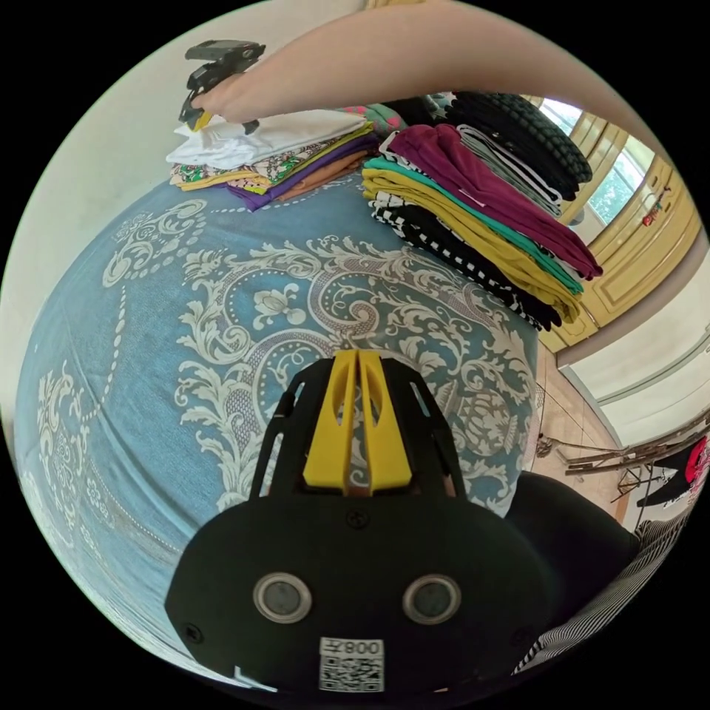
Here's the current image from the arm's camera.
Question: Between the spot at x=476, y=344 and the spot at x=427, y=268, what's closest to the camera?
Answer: The spot at x=476, y=344, it seems.

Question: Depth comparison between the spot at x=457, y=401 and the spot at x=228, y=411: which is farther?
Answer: The spot at x=457, y=401, I'd say.

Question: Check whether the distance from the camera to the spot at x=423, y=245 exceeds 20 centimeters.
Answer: yes

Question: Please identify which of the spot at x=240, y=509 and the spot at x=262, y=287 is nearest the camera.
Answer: The spot at x=240, y=509 is the nearer one.

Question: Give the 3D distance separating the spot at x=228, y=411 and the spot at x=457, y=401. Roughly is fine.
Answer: About 28 centimeters apart.

